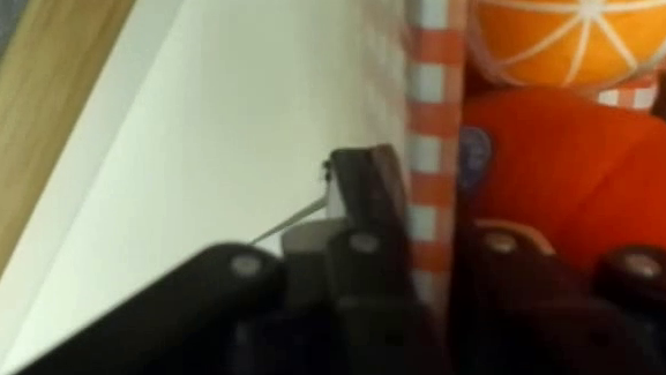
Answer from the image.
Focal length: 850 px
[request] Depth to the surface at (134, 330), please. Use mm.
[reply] 106
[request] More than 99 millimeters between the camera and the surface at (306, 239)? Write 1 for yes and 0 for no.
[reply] 1
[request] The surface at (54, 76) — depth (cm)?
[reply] 15.2
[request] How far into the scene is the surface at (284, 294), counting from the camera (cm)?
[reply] 12.4
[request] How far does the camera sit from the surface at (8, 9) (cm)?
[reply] 92.7
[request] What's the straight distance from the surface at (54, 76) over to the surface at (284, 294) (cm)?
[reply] 6.4
